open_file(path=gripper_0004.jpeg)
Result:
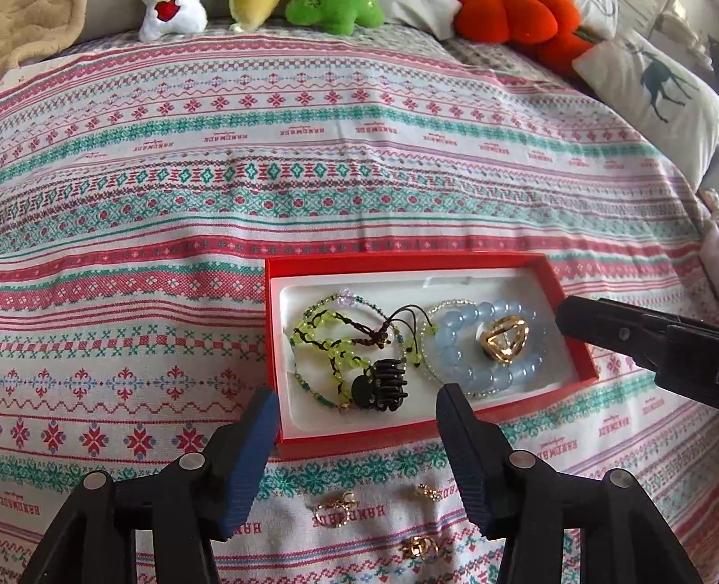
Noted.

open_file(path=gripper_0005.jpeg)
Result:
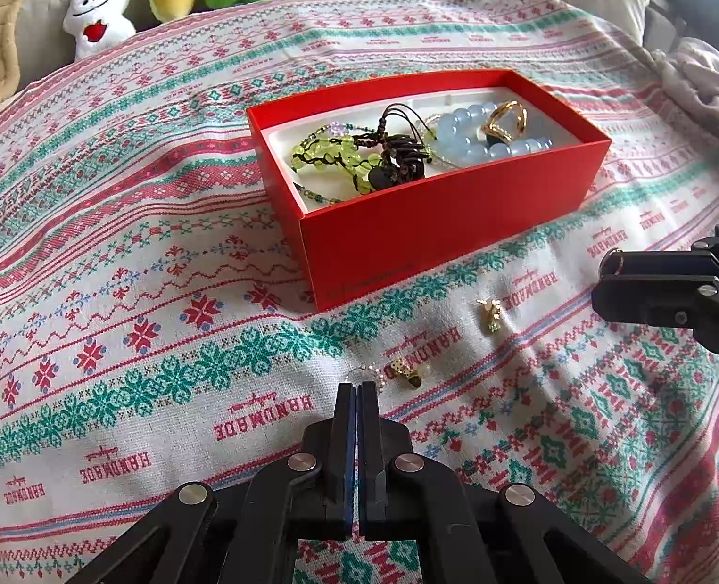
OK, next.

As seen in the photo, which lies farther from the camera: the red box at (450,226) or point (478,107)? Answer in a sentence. That's point (478,107).
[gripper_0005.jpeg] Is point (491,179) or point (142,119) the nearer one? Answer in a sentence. Point (491,179) is nearer.
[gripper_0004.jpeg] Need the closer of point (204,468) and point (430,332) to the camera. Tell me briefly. Going with point (204,468).
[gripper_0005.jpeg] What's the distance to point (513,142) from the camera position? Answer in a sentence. It's roughly 15.4 cm from the lens.
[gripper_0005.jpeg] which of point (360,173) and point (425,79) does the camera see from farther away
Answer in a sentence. Point (425,79), it's more distant.
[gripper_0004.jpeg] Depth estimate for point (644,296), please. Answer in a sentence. It's roughly 29.0 cm from the lens.
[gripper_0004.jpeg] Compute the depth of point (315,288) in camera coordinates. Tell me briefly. Estimated at 18.6 cm.
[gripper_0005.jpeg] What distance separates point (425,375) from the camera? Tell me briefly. Around 14.0 cm.
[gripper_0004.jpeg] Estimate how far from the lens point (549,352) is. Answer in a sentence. I'd estimate 19.0 cm.
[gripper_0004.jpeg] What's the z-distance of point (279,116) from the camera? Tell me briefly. 30.5 cm, roughly.
